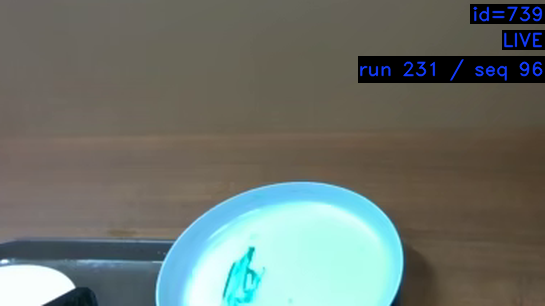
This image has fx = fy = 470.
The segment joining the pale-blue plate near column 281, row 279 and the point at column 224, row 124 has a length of 0.345 metres.
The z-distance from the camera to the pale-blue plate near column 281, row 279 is 0.361 metres.
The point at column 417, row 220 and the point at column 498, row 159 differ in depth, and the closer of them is the point at column 417, row 220.
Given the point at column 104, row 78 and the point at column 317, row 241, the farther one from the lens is the point at column 104, row 78.
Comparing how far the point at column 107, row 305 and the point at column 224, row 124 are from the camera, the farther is the point at column 224, row 124.
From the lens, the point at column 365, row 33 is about 0.548 metres away.
